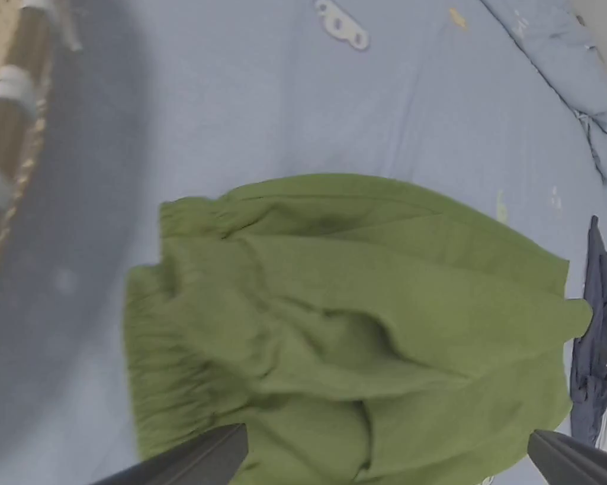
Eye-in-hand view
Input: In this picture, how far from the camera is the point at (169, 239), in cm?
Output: approx. 13.2 centimeters
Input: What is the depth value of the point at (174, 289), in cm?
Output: approx. 12.1 centimeters
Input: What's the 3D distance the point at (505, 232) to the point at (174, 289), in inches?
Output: approx. 11.5 inches
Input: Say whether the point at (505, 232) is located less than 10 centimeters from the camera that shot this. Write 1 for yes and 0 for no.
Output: 0
